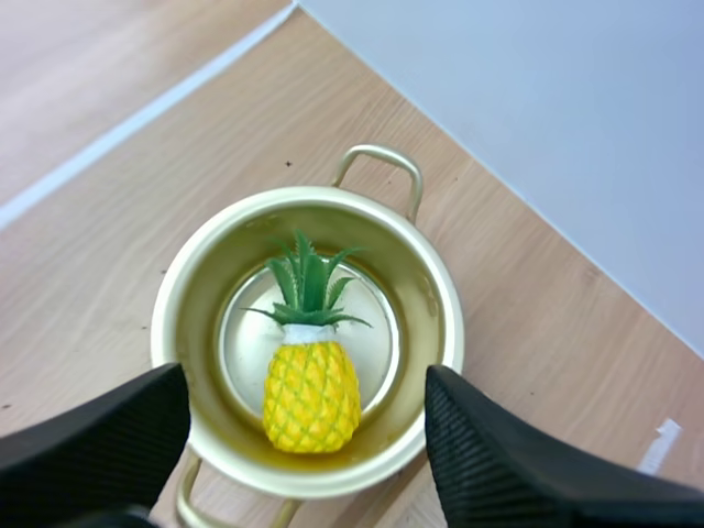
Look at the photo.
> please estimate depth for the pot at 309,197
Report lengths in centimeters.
24.2 cm
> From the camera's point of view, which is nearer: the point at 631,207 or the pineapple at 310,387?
the pineapple at 310,387
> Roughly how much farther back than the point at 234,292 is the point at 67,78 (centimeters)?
4.4 cm
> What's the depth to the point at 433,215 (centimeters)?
33.3 cm
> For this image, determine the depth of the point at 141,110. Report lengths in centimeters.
32.7 cm
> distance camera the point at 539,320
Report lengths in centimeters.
32.0 cm
